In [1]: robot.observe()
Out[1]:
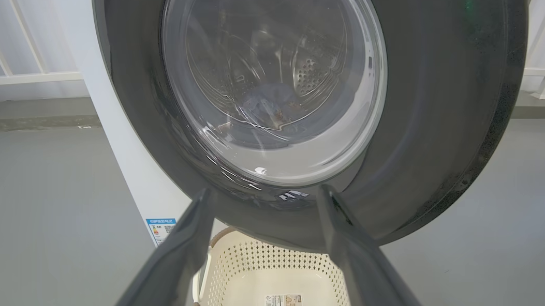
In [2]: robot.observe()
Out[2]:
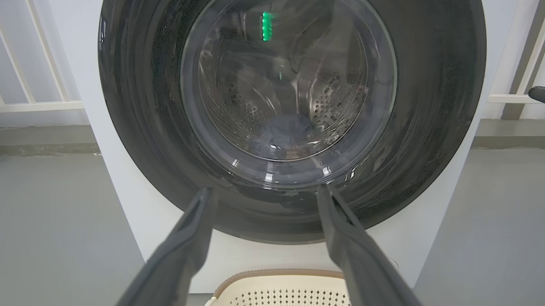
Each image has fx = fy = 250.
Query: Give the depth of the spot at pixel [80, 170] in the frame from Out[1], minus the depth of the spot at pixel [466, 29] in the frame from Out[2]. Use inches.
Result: 23.7 inches
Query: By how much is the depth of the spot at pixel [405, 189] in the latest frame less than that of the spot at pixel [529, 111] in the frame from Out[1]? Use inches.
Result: 33.1 inches
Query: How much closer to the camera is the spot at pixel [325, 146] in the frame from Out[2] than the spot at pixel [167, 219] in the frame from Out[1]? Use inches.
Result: 6.1 inches
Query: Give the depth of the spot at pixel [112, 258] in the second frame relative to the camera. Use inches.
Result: Approximately 25.6 inches
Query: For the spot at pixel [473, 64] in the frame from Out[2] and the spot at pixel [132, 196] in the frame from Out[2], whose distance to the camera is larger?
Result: The spot at pixel [132, 196] in the frame from Out[2]
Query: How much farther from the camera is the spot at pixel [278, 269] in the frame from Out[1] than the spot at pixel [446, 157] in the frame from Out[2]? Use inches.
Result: 9.5 inches
